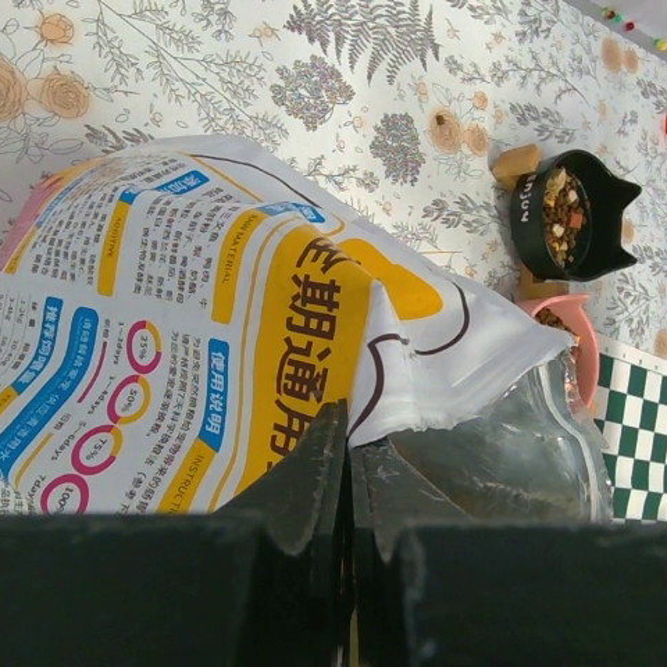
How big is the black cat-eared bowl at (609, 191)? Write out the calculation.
Real size ≈ 12.5 cm
Opposite edges: (575, 150), (575, 280)
Apparent size = 280 - 150 = 130 px
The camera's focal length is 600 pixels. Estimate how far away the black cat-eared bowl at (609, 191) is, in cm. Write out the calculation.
Depth = focal length · real size / apparent size = 600 · 12.5 / 130 = 57.7 cm
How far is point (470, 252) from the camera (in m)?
0.564
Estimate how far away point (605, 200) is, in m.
0.605
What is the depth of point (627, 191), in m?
0.590
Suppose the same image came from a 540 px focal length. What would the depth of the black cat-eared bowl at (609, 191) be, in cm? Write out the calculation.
Depth = focal length · real size / apparent size = 540 · 12.5 / 130 = 51.9 cm
